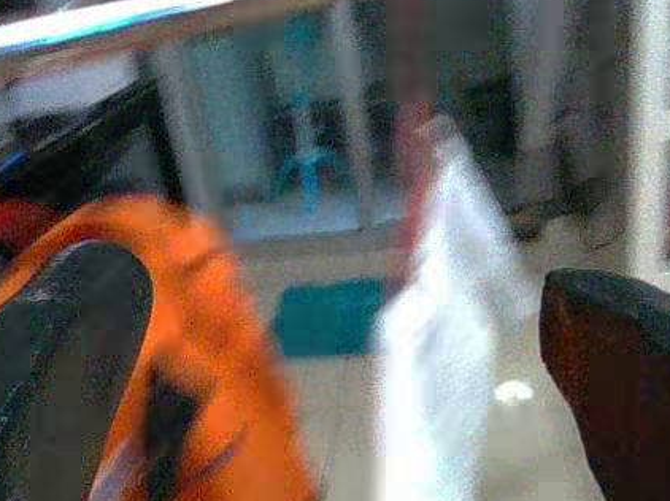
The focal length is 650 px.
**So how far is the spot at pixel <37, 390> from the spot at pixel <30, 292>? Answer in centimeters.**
1.7 cm

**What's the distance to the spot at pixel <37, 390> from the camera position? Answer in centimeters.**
6.4 cm

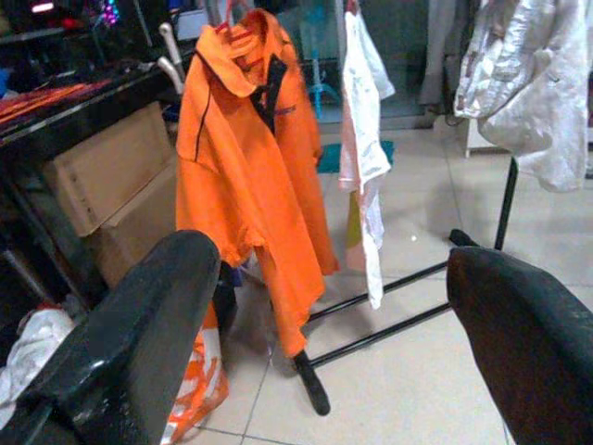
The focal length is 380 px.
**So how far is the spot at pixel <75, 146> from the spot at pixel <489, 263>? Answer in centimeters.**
98.7 cm

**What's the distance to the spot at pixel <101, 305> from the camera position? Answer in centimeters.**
6.9 cm

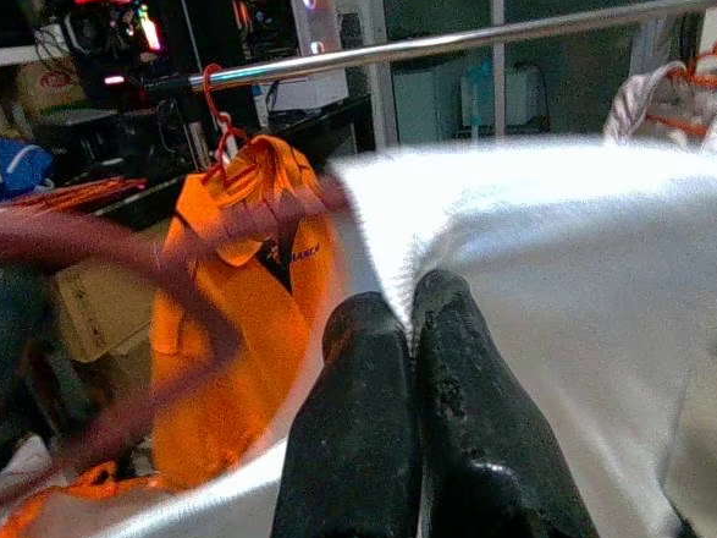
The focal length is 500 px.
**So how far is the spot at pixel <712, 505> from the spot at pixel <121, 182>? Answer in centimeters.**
125.0 cm

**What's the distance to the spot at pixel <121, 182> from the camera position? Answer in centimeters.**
101.4 cm

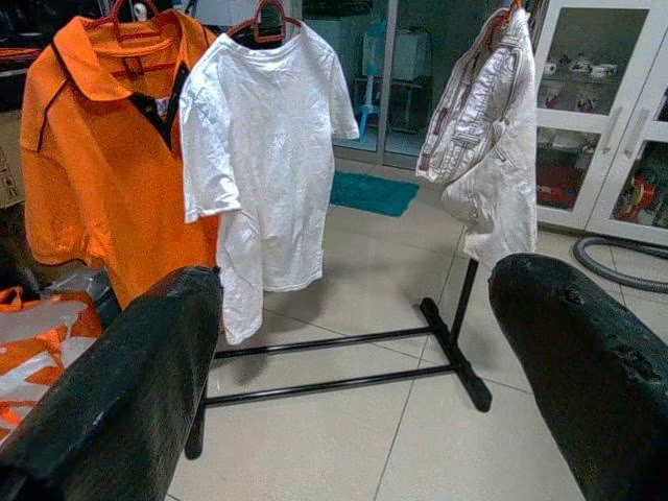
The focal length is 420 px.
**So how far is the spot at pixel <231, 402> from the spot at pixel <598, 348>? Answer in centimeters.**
98.5 cm

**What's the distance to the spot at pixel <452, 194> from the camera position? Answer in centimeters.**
78.6 cm

